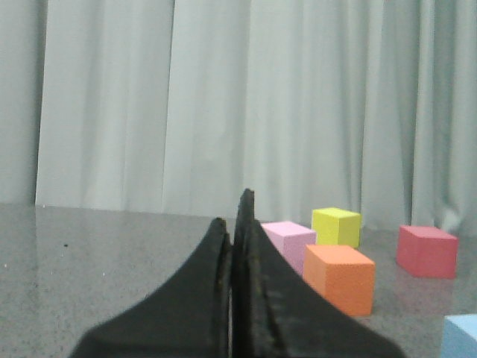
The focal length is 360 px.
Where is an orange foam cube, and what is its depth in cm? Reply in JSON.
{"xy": [338, 271], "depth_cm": 40.1}
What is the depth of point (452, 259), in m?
0.536
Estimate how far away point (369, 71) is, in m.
0.774
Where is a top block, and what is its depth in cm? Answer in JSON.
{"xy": [337, 225], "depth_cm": 62.6}
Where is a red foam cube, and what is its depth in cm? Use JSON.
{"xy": [426, 253], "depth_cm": 53.4}
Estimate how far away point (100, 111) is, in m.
0.826
